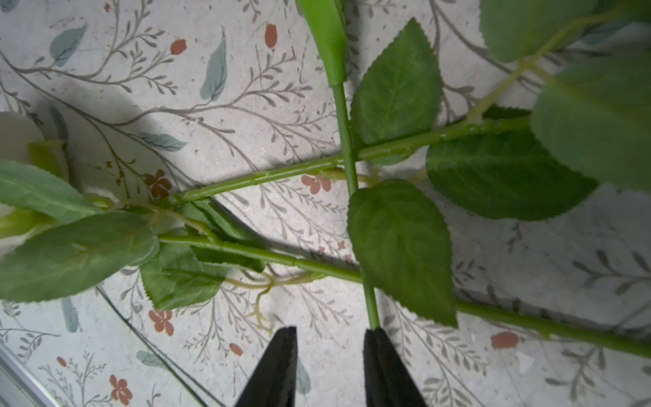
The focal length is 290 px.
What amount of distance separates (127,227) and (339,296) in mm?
99

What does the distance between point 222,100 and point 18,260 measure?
0.093 m

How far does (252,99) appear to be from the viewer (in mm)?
134

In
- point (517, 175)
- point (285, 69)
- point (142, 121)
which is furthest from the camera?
point (142, 121)

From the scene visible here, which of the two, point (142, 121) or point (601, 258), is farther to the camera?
point (142, 121)

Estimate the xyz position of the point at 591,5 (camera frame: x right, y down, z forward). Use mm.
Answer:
(88, -61, 89)

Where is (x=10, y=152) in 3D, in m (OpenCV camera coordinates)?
(-0.149, -0.023, 0.141)

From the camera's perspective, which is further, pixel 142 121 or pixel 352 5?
pixel 142 121

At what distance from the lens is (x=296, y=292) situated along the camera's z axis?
5.88 inches

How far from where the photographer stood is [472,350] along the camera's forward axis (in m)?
0.130

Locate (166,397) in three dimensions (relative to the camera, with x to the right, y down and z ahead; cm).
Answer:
(-9.5, 10.7, 18.9)

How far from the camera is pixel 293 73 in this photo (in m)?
0.126

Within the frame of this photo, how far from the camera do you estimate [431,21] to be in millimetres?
107

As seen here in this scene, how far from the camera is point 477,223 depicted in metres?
0.119

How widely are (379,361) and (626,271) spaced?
0.100m

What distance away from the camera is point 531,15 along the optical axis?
0.096m

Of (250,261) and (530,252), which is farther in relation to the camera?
(250,261)

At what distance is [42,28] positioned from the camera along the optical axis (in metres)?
0.159

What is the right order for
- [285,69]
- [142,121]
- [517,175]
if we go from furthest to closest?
[142,121]
[285,69]
[517,175]

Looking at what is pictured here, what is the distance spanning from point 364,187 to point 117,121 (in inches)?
5.36

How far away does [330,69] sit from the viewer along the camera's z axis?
110 mm

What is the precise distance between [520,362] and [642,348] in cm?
4.1

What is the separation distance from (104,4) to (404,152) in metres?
0.166
